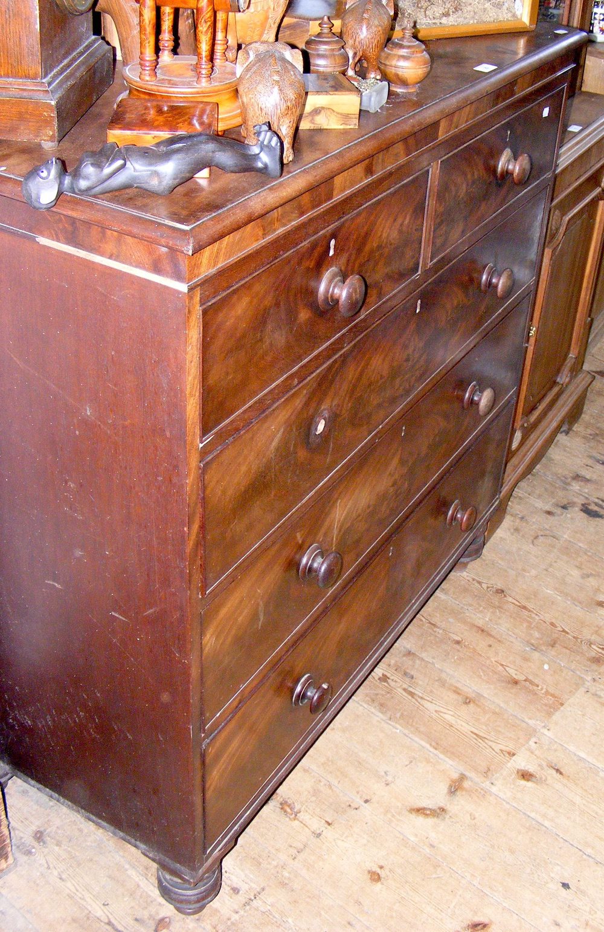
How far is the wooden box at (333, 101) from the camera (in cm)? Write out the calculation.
Edge pixels: (305, 101), (360, 101)
Physical size ≈ 6.6 cm
Apparent size = 360 - 305 = 55 px
Focal length ≈ 1010 px
Depth = focal length · physical size / apparent size = 1010 · 6.6 / 55 = 121.2 cm
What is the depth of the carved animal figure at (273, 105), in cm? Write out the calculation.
Edge pixels: (275, 41), (286, 163)
Physical size ≈ 13.2 cm
Apparent size = √((286 - 275)² + (163 - 41)²) = 122 px
Depth = focal length · physical size / apparent size = 1010 · 13.2 / 122 = 109.3 cm
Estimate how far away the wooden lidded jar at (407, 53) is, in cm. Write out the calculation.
Edge pixels: (391, 39), (415, 90)
Physical size ≈ 7.7 cm
Apparent size = √((415 - 391)² + (90 - 39)²) = 56 px
Depth = focal length · physical size / apparent size = 1010 · 7.7 / 56 = 138.9 cm
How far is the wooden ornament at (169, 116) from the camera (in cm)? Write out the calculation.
Edge pixels: (108, 124), (217, 127)
Physical size ≈ 11.7 cm
Apparent size = √((217 - 108)² + (127 - 124)²) = 109 px
Depth = focal length · physical size / apparent size = 1010 · 11.7 / 109 = 108.4 cm
